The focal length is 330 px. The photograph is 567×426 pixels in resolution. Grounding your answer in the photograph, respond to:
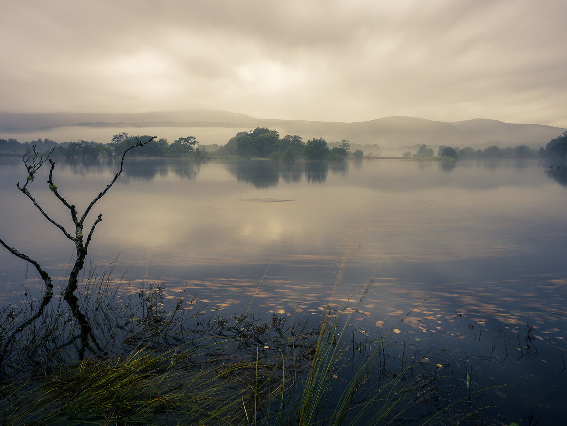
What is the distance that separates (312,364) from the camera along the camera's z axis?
3927 millimetres

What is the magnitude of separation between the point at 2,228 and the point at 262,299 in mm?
16712

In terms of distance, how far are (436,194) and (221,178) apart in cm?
2947

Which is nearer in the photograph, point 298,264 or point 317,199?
point 298,264

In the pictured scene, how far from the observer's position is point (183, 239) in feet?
48.1

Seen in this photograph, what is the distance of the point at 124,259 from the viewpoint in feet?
38.4

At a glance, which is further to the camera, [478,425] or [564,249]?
[564,249]

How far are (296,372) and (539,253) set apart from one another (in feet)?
38.5

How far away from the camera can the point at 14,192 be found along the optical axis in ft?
103

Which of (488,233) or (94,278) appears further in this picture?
(488,233)

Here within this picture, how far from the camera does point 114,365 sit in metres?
4.97

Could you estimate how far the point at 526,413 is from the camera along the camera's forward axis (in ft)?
14.8

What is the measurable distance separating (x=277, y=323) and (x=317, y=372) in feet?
6.78

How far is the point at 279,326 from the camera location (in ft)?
21.5

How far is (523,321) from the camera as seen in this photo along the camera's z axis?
6.97m

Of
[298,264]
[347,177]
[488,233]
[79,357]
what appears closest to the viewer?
[79,357]

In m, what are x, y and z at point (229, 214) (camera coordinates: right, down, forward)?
(-3.40, 0.10, 20.97)

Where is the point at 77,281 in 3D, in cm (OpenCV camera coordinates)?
(-527, 174, 836)

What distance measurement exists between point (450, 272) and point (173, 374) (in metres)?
8.71

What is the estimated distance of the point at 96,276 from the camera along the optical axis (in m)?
9.55

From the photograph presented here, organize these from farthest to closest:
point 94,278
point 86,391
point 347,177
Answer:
point 347,177, point 94,278, point 86,391

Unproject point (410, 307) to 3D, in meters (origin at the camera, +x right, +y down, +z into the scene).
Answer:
(2.92, 2.18, 7.72)

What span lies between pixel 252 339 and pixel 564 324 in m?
6.30
